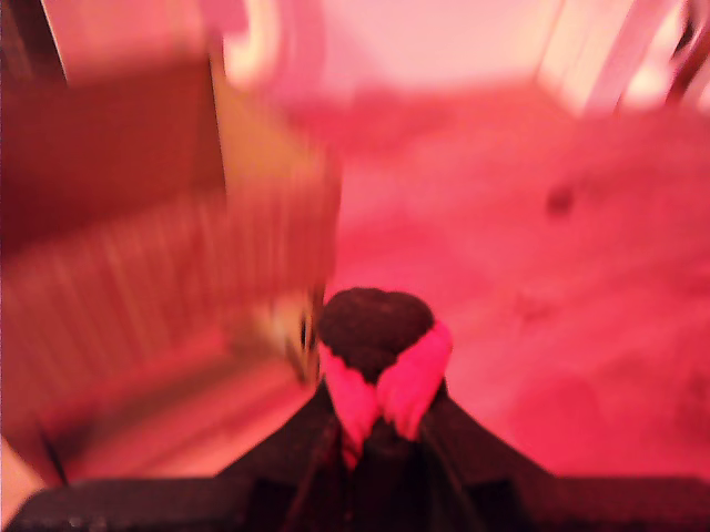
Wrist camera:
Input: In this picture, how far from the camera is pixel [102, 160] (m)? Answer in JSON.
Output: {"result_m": 0.337}
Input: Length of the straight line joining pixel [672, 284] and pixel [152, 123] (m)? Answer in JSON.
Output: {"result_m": 0.484}
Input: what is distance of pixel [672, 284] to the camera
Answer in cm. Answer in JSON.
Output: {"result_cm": 49.1}
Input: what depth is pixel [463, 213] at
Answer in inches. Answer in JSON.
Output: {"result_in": 21.7}
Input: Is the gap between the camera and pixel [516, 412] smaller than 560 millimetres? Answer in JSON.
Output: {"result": true}
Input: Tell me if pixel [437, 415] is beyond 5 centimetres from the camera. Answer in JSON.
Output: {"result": true}
